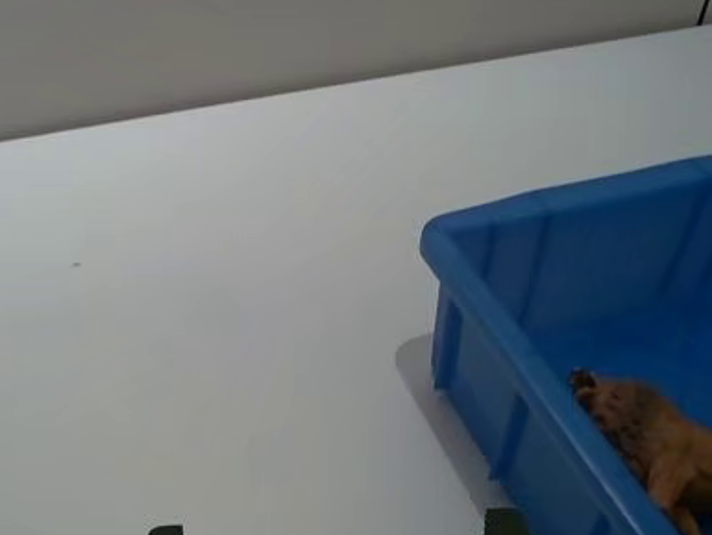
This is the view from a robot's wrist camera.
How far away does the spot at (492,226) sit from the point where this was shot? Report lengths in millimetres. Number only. 259
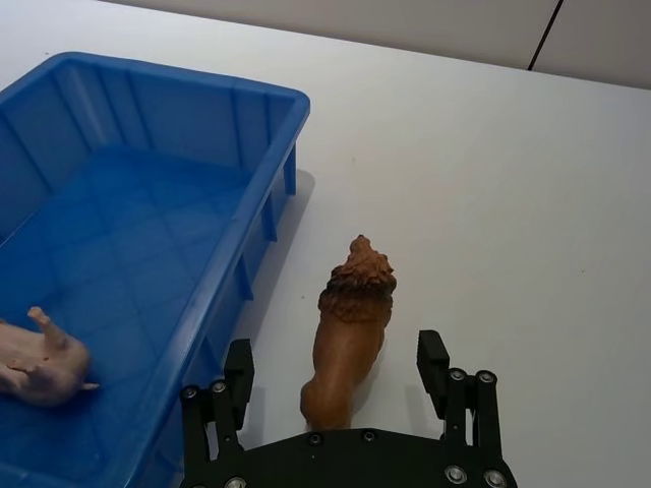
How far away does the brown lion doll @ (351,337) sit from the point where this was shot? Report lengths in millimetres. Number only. 172
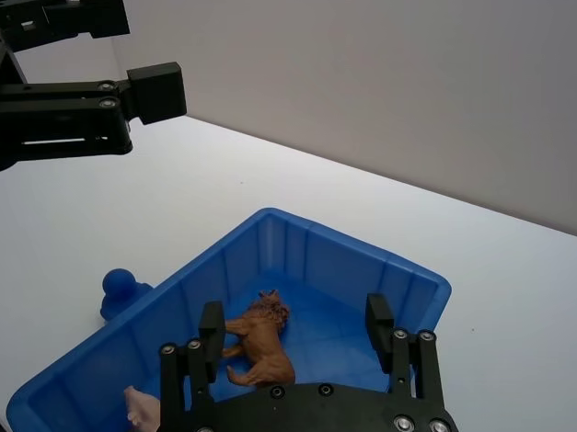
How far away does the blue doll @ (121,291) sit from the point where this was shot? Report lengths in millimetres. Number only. 309
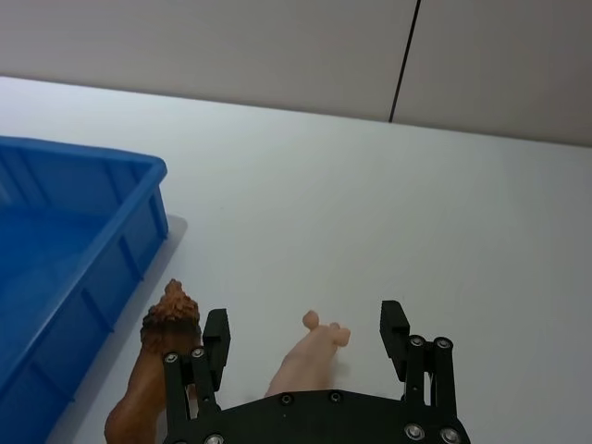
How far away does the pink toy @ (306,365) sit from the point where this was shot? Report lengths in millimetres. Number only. 212
